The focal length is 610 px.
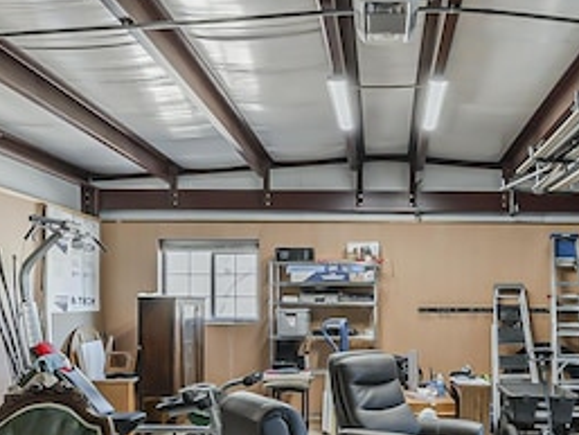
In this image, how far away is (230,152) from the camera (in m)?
6.69

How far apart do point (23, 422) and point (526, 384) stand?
4737 mm

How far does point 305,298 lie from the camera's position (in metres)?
6.89

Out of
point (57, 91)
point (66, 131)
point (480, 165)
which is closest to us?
point (57, 91)

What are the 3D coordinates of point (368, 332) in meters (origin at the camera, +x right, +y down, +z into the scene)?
(0.94, 1.35, 6.90)

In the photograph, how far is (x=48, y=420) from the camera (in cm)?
255

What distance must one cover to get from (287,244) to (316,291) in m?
0.66

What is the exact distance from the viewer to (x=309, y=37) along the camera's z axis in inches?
160

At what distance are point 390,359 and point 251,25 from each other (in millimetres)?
2420

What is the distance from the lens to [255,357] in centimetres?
709

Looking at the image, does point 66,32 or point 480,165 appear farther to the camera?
point 480,165

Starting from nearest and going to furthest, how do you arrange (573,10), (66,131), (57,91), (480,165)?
(573,10) → (57,91) → (66,131) → (480,165)

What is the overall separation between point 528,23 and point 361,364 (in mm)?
2443

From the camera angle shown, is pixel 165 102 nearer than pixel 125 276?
Yes

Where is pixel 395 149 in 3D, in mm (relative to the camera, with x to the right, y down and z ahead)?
(1230, -722, 6888)

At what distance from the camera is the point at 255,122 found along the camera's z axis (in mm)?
5867

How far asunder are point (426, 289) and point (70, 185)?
13.6 feet

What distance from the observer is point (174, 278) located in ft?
24.3

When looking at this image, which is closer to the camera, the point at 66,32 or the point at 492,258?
the point at 66,32

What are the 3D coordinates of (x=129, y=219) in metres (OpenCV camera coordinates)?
(-1.78, 0.09, 7.57)

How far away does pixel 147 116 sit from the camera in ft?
18.1

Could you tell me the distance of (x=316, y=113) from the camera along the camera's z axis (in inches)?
220

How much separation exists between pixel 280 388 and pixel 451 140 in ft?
10.1
